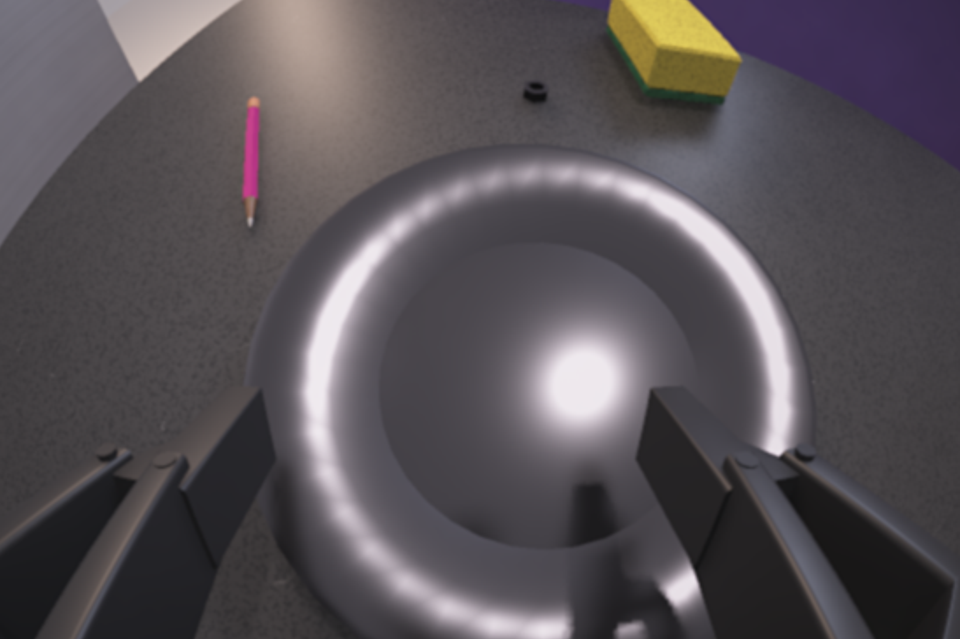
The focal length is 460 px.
**Question:** What's the sideways correction so the jaws line up with the nut?
**Answer:** Around 0.042 m to the right.

**Question:** How far must the jaws travel forward to reach the level of the sponge?
**Answer:** 0.145 m ahead.

**Question:** In gripper coordinates, how is the pencil offset from the fingertips?
**Answer:** Travel 0.101 m to the left, 0.068 m up and 0.128 m forward.

**Question:** Compared with the jaws, is the sponge on the left or the right?
**Answer:** Right, as far as I can tell.

**Question:** what sideways move puts the gripper in line with pixel [569, 383]?
**Answer:** 0.038 m to the right, more or less.

**Question:** What's the distance from my viewpoint to the nut?
**Answer:** The depth is 0.219 m.

**Question:** How distant is pixel [181, 222] from the gripper fingertips?
**Answer:** Around 0.179 m to pixel [181, 222].

**Question:** You're looking through the wrist camera. How would you move to aim straight at pixel [125, 204]?
**Answer:** Jog 0.185 m to the left and 0.052 m up.

